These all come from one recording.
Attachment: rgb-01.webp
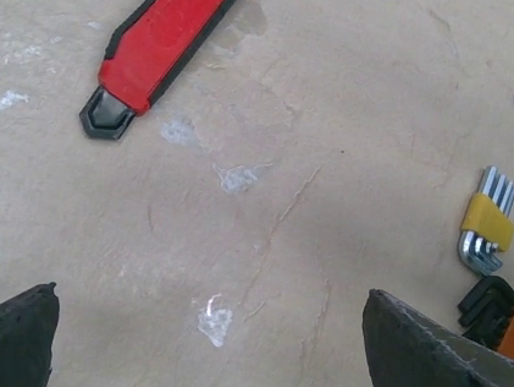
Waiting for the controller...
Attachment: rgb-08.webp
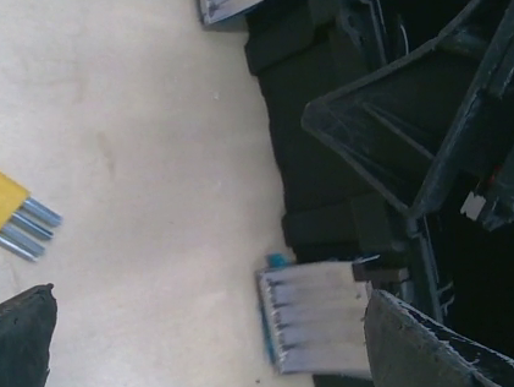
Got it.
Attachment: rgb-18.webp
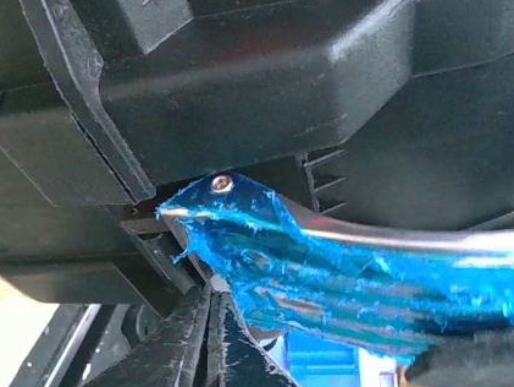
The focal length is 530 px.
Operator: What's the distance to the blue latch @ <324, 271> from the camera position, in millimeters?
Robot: 121 mm
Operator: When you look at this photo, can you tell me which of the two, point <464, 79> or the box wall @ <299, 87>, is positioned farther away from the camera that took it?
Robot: point <464, 79>
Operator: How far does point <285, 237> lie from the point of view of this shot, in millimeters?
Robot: 119 mm
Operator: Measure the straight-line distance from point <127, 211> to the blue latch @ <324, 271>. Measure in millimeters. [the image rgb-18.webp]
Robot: 53 mm
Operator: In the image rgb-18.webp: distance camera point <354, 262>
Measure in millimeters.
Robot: 119 mm
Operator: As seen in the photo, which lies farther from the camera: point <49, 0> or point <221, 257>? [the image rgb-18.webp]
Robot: point <221, 257>
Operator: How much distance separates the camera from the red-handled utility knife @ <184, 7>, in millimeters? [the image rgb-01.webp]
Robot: 237 mm
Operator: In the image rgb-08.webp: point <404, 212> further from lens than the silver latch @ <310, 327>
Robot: no
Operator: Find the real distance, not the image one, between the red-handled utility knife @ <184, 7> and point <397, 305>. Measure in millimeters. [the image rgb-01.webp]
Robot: 169 mm
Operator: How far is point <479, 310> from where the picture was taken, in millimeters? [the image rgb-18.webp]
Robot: 119 mm
